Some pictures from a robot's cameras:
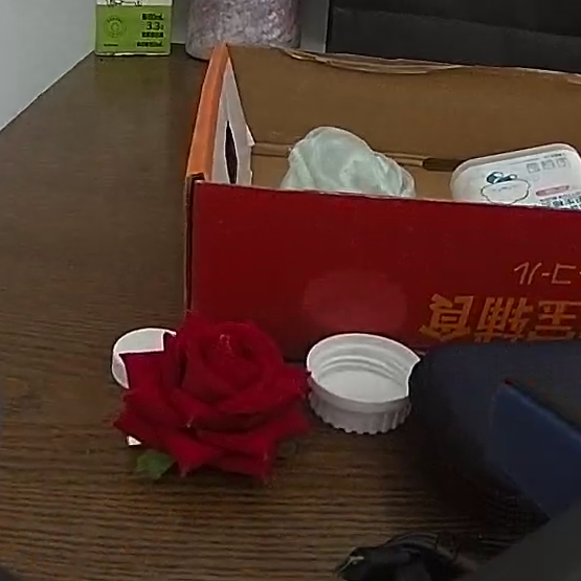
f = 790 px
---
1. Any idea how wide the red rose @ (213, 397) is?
Looks like 5.9 centimeters.
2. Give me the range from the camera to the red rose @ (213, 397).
Its depth is about 22.7 centimeters.
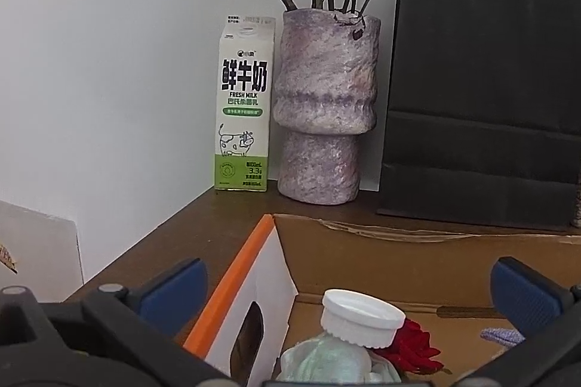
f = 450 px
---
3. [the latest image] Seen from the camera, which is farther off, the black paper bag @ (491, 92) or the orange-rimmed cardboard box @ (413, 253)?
Looks like the black paper bag.
